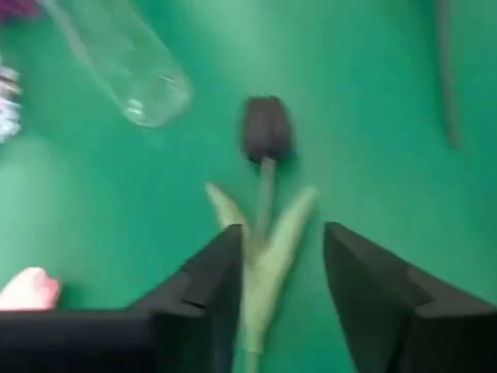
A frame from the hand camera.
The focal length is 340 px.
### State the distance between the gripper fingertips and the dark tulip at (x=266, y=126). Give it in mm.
About 119 millimeters.

